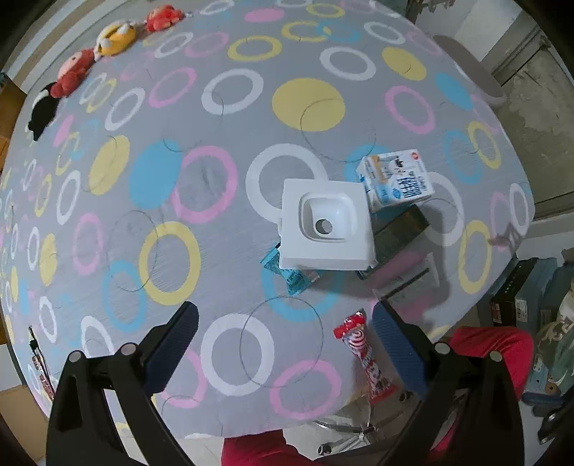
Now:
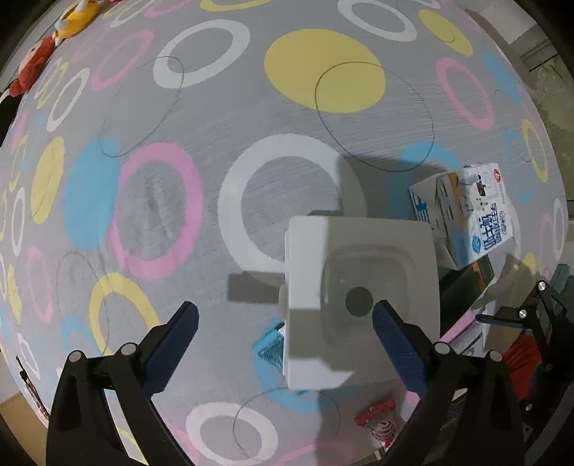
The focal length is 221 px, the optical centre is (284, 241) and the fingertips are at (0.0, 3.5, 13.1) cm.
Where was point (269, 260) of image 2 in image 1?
[273, 208]
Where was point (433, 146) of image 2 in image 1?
[374, 146]
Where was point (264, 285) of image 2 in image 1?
[270, 222]
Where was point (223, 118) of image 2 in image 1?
[249, 135]
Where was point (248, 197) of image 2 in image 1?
[262, 177]
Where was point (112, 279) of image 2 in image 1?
[168, 225]
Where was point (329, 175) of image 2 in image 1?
[307, 165]
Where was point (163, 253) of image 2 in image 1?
[210, 206]
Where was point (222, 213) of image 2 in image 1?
[247, 185]
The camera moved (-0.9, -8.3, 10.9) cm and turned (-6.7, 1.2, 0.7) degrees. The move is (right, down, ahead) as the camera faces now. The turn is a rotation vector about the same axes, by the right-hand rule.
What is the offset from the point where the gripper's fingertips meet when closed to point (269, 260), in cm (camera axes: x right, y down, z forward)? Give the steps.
Match in image 1: (273, 208)
Lens distortion: small
Corrected for the turn = (273, 208) rotated by (6.7, -1.2, -0.7) degrees = (267, 181)
Shift in y = 181 − 260 = -79 px
Pixels from centre = 181 − 241 = -60 px
Depth = (focal length × move down − pixels from centre × move ahead) / shift = (221 × (-8.3) − (-60) × 10.9) / (-79) = (-1834.3 − (-654)) / (-79) = -1180.3 / (-79) = 14.9 cm
Right of the camera = (x − centre x) × depth / focal length = (269 − 284) × 14.9 / 221 = -1.0 cm
Down from the camera = (y − centre y) × depth / focal length = (260 − 241) × 14.9 / 221 = 1.3 cm
From the fingertips = (right, down, depth) − fingertips = (-1.0, 1.3, 14.9) − (0.0, 3.5, 13.1) = (-1.0, -2.2, 1.8) cm
Is that point where the fingertips would close? no
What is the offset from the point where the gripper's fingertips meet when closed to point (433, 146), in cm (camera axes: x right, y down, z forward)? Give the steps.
Match in image 1: (374, 146)
Lens distortion: too large to triangulate
Depth ≈ 14.5 cm
Right of the camera ≈ 12.8 cm
Down from the camera ≈ -8.2 cm
From the fingertips = (right, down, depth) − fingertips = (12.8, -8.2, 14.5) − (0.0, 3.5, 13.1) = (12.8, -11.7, 1.4) cm
Is that point where the fingertips would close? no
